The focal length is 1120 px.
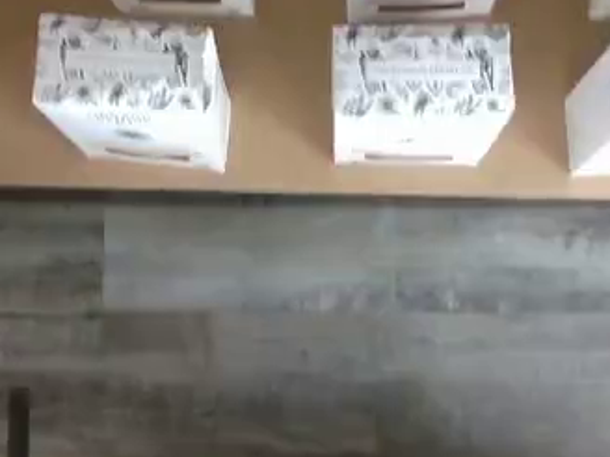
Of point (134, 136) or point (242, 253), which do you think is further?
point (242, 253)

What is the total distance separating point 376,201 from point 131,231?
227 millimetres

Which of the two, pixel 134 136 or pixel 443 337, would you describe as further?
pixel 443 337

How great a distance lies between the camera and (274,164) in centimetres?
95.9

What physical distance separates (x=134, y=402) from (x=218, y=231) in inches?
6.75

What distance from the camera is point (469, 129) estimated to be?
807 mm

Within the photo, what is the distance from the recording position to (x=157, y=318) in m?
1.011

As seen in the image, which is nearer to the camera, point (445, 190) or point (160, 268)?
point (445, 190)

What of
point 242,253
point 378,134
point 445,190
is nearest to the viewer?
point 378,134

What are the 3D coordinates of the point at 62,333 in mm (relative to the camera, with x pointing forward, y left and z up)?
(1012, 221, -95)

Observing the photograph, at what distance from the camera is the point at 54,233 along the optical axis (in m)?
1.028

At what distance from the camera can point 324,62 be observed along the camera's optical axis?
3.192 feet

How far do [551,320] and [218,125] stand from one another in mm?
354

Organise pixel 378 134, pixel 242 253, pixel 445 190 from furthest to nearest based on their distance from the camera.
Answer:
pixel 242 253 > pixel 445 190 > pixel 378 134

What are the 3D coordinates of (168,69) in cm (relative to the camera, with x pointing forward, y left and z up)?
(77.8, 9.5, 11.1)

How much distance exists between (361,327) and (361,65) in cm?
30.5

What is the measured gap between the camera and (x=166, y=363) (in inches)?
39.56

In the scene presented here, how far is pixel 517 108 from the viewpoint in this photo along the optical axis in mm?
958

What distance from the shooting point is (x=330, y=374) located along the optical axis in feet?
3.276

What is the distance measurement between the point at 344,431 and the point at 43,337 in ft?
0.936

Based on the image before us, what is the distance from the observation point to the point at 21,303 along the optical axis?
1.018m

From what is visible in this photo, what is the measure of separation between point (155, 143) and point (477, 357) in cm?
34.6

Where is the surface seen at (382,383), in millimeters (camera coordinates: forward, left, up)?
(996, -68, -137)
